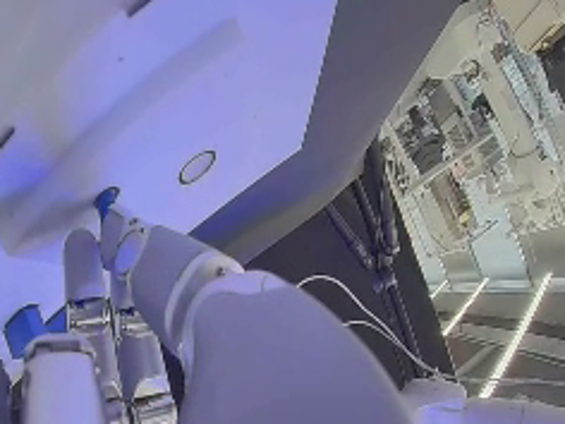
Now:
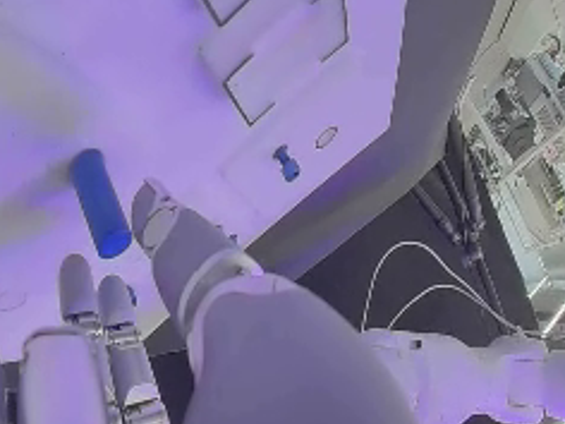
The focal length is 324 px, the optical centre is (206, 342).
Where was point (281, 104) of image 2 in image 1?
[86, 123]
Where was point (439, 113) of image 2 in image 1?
[361, 136]
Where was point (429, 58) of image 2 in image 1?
[369, 59]
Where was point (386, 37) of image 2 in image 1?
[311, 6]
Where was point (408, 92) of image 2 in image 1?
[332, 103]
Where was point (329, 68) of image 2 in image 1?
[192, 49]
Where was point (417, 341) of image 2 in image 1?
hidden
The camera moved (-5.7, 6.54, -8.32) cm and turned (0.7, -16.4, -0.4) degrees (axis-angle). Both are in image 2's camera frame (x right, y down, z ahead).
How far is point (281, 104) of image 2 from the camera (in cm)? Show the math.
Match in image 1: (86, 123)
Lens distortion: too large to triangulate
Depth by eye ≈ 17.9 cm
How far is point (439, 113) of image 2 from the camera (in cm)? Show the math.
Match in image 1: (361, 136)
Lens distortion: too large to triangulate
Depth by eye ≈ 33.4 cm
